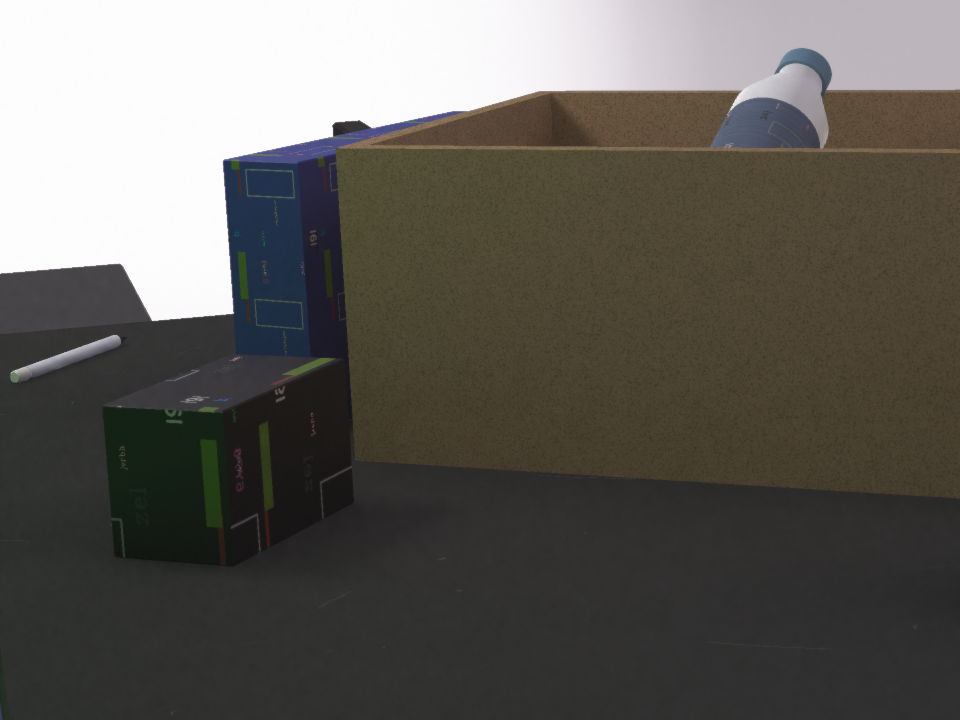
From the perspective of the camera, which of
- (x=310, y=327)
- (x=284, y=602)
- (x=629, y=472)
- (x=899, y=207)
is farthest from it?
(x=310, y=327)

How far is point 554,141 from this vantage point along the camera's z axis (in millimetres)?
1698

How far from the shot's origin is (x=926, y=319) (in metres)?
1.36

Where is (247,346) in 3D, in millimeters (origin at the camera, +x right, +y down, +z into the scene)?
(-133, -8, 1598)

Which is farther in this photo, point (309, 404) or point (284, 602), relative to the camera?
point (309, 404)

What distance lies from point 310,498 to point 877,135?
1.422ft

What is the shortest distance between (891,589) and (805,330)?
0.658ft

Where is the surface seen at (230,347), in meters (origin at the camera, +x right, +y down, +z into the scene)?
(-0.165, -0.008, 1.850)

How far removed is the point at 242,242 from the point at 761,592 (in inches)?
18.57

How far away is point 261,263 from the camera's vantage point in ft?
5.18

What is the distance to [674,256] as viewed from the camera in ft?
4.62

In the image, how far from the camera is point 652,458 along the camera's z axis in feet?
4.71

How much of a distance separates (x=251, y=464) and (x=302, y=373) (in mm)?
69

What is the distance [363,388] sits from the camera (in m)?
1.50

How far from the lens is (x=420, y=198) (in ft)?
4.81

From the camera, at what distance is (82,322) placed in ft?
10.59

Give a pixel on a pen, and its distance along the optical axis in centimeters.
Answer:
(66, 359), 181.2 centimeters

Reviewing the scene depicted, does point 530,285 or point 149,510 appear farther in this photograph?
point 530,285
